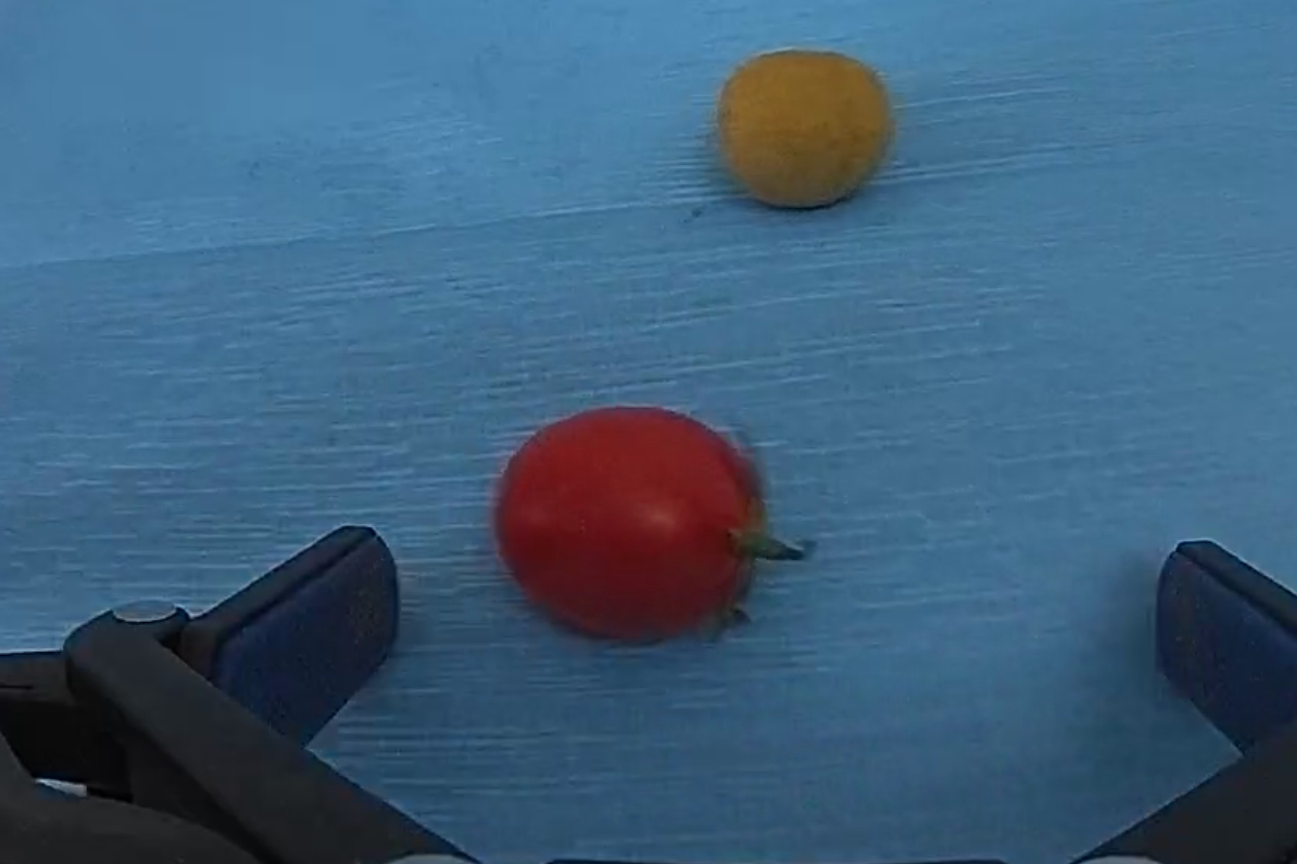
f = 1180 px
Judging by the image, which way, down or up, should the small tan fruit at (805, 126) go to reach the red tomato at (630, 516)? down
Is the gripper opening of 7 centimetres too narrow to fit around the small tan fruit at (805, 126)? nope
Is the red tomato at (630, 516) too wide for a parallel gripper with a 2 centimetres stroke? yep
